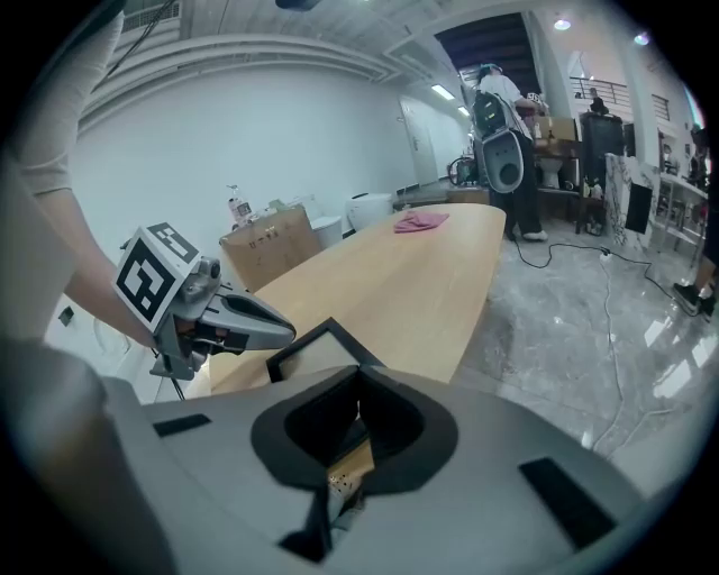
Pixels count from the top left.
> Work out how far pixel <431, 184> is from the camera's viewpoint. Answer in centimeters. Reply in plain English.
In camera coordinates, pixel <431, 184> has a depth of 330.9 centimeters.
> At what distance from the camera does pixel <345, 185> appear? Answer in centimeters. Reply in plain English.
Measured from the camera, pixel <345, 185> is 206.6 centimeters away.
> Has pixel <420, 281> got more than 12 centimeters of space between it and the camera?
Yes.
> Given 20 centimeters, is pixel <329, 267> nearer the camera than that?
No.
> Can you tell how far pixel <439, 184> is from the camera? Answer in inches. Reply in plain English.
Pixel <439, 184> lies at roughly 120.2 inches from the camera.
